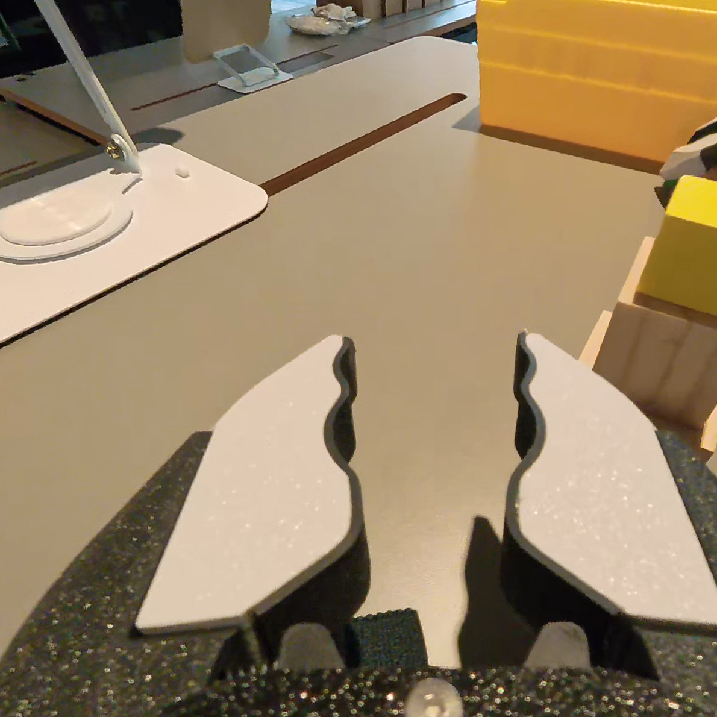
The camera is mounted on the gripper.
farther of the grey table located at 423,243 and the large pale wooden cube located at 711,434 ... grey table
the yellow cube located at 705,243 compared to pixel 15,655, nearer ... pixel 15,655
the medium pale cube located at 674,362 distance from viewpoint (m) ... 0.128
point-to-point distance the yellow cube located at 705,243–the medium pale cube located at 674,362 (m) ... 0.036
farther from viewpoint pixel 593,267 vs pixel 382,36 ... pixel 382,36
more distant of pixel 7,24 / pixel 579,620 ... pixel 7,24
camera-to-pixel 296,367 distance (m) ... 0.116
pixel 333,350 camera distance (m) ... 0.121
